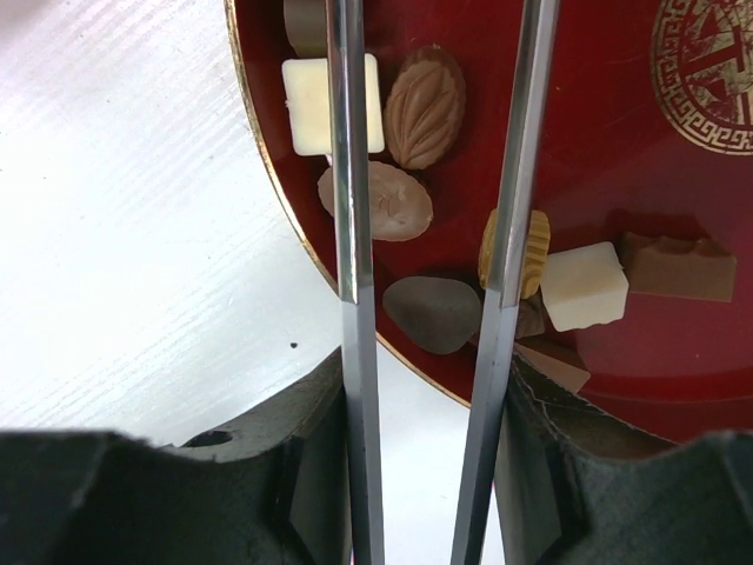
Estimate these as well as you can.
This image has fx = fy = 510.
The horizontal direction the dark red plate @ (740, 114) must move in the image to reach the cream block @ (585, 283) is left.
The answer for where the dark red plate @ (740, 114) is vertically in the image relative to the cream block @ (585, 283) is up.
